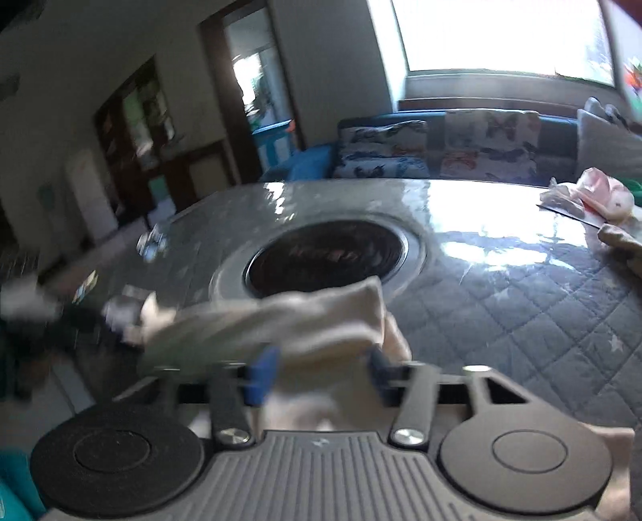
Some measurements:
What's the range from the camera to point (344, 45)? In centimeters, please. 166.0 centimeters, roughly.
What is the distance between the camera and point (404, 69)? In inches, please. I'd say 81.8 inches.
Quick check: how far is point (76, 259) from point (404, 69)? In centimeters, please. Just about 501.6 centimeters.
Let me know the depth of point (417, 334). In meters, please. Point (417, 334) sits about 0.264 meters away.
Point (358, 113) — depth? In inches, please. Estimated at 76.8 inches.
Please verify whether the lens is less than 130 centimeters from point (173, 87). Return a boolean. False
